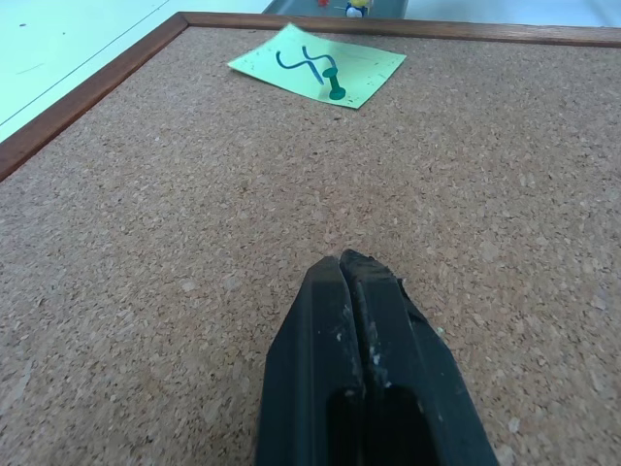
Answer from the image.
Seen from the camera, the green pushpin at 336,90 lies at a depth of 7 in.
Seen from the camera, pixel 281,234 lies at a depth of 5 in.
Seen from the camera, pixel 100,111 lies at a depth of 7 in.
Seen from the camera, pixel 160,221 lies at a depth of 5 in.
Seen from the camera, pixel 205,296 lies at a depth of 4 in.
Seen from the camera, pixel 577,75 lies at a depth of 7 in.
